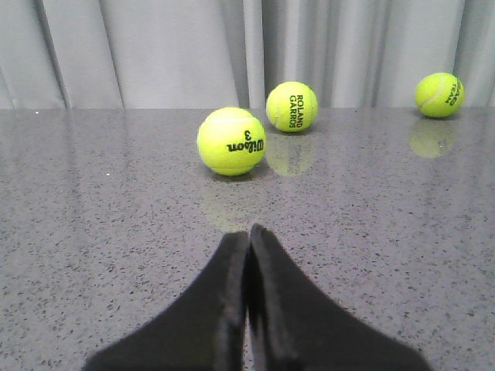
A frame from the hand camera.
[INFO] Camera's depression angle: 26°
